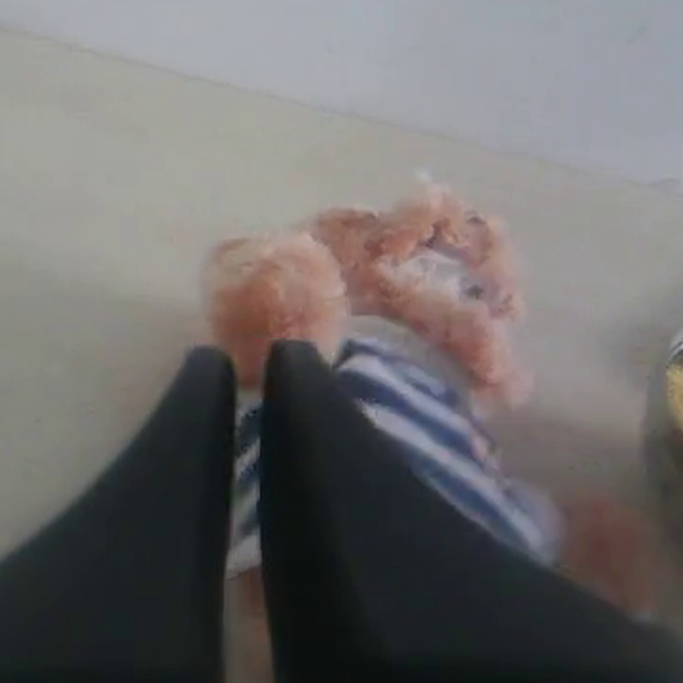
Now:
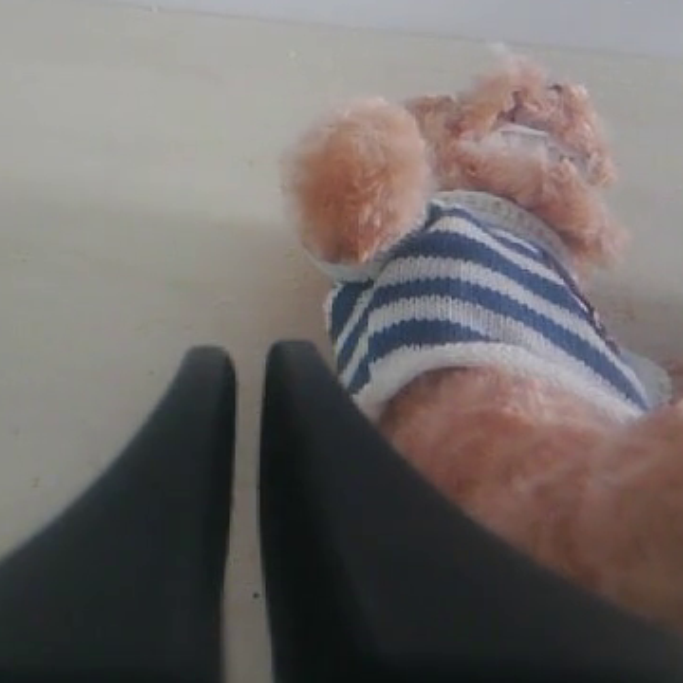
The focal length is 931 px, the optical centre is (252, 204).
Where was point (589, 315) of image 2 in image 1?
[488, 459]
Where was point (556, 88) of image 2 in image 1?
[474, 221]
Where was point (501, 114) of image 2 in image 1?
[420, 243]
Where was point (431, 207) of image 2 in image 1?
[344, 343]
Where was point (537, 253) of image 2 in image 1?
[443, 392]
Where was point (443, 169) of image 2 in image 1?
[358, 292]
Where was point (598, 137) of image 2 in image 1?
[510, 271]
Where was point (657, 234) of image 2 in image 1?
[558, 354]
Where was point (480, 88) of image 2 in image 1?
[403, 213]
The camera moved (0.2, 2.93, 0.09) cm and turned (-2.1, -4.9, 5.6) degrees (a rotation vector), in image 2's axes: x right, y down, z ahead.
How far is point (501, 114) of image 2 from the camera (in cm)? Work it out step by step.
Same point in image 1: (420, 243)
Lens distortion: small
Corrected for the turn = (420, 243) rotated by (2.1, 4.9, -5.6) degrees = (505, 188)
Shift in y = 188 - 114 = 74 px
Pixels from centre = 188 - 204 = -16 px
Depth = (focal length * move down - pixels from centre * move ahead) / shift = (931 * 2.93 - (-16) * 0.09) / 74 = (2727.83 - (-1.44)) / 74 = 2729.27 / 74 = 36.9 cm
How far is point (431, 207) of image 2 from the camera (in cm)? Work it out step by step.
Same point in image 1: (344, 343)
Lens distortion: small
Corrected for the turn = (344, 343) rotated by (2.1, 4.9, -5.6) degrees = (436, 296)
Shift in y = 296 - 207 = 89 px
Pixels from centre = 296 - 204 = 92 px
Depth = (focal length * move down - pixels from centre * move ahead) / shift = (931 * 2.93 - 92 * 0.09) / 89 = (2727.83 - 8.28) / 89 = 2719.55 / 89 = 30.6 cm
